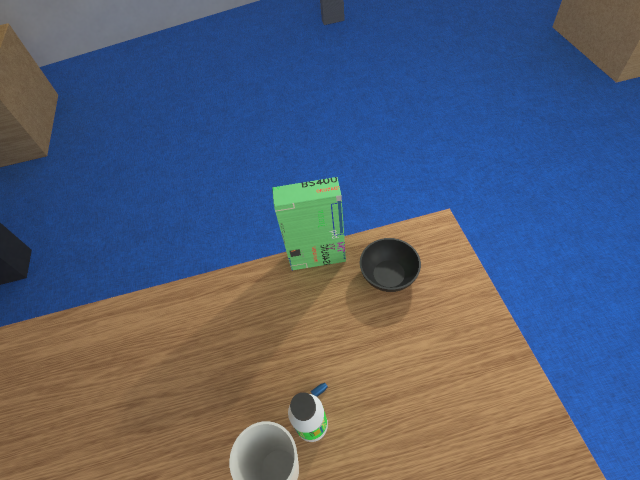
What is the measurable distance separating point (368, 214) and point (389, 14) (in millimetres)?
1508

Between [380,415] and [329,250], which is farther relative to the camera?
[329,250]

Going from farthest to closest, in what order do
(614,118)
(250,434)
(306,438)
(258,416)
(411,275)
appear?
1. (614,118)
2. (411,275)
3. (258,416)
4. (306,438)
5. (250,434)

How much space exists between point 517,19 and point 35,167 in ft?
8.575

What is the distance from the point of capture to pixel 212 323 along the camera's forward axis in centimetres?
69.3

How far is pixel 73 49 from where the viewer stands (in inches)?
98.98

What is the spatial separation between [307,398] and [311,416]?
0.021 meters

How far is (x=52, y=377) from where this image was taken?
0.664m

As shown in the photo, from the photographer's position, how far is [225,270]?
0.750 m

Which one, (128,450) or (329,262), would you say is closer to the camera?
(128,450)

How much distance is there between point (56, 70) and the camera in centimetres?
247.2

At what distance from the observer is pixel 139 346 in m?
0.681

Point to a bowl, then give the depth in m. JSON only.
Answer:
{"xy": [390, 264], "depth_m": 0.723}

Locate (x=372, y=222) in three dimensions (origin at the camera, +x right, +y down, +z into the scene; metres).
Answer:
(0.202, -0.067, 1.635)

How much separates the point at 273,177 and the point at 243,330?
1.214 meters

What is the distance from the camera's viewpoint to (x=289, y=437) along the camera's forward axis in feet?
1.586

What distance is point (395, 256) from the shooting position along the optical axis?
724 mm

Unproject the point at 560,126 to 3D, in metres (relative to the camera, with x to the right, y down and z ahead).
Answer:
(1.046, -0.494, 1.843)
